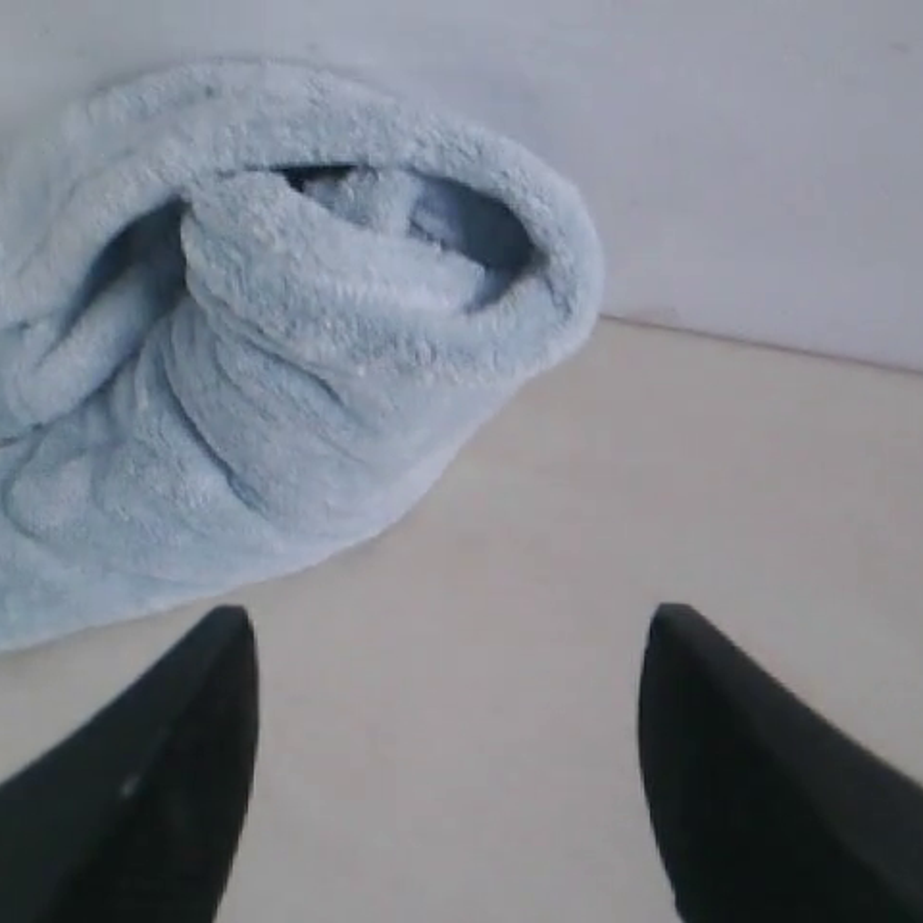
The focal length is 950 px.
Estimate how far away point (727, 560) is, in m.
0.272
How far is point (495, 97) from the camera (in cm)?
25.5
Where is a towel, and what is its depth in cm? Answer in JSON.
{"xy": [262, 283], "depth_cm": 23.1}
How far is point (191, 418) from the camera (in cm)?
30.3
